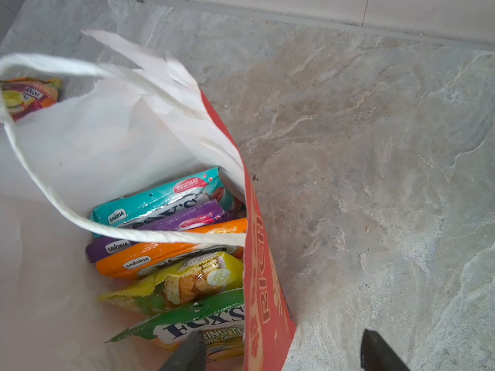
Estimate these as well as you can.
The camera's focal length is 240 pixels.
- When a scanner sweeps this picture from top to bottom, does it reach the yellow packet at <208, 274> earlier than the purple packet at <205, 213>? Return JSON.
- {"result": "no"}
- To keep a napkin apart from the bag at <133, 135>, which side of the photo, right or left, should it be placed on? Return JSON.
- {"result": "right"}
